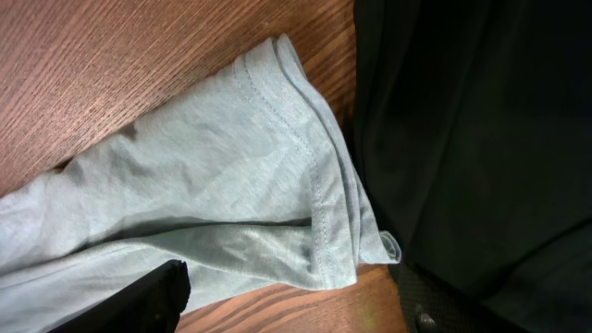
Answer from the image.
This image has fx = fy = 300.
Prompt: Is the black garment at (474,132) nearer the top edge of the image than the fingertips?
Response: yes

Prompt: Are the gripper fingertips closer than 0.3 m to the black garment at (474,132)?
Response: yes

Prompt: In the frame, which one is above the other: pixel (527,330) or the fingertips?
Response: the fingertips

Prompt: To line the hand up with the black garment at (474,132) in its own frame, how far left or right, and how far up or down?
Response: right: 0.096 m, up: 0.021 m

